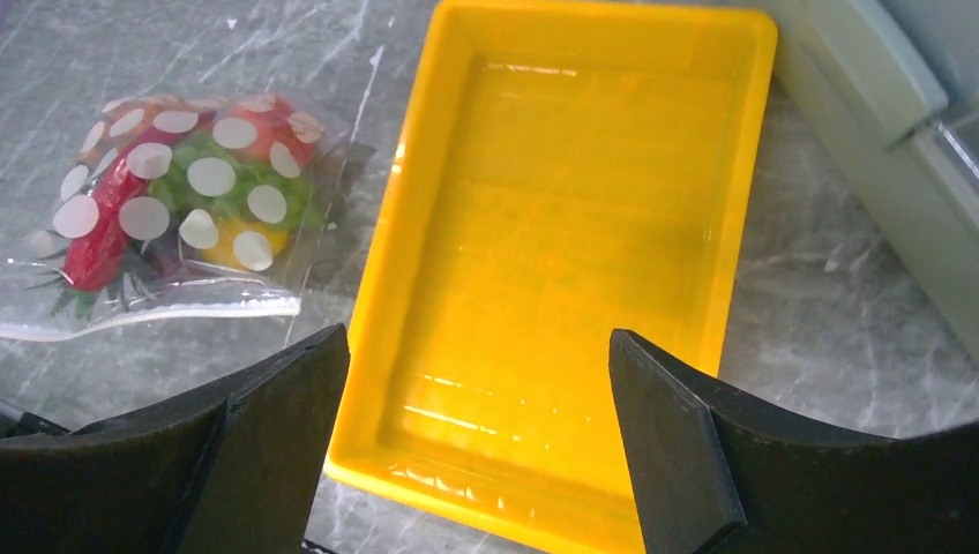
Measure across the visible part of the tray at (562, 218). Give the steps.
Physical size ≈ 24.4 cm
Opposite edges: (375, 232), (729, 295)
Size in the image = √((729 − 375)² + (295 − 232)²) = 360 px
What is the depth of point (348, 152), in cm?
45.6
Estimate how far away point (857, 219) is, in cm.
35.5
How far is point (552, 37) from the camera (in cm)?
39.1
